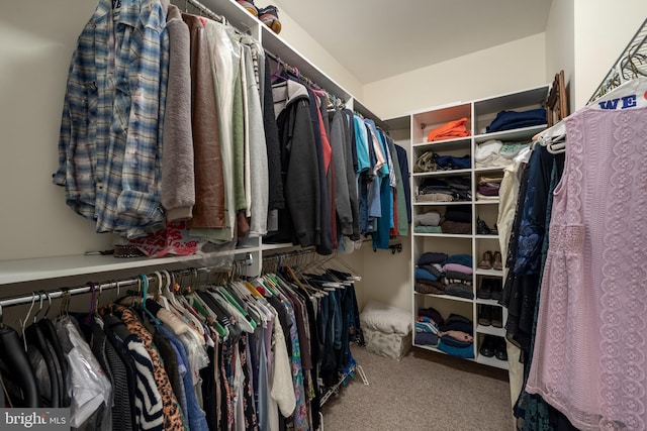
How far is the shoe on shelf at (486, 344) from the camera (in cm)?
203.9
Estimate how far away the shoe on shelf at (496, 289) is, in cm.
198.5
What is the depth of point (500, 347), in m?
1.971
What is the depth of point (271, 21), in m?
1.284
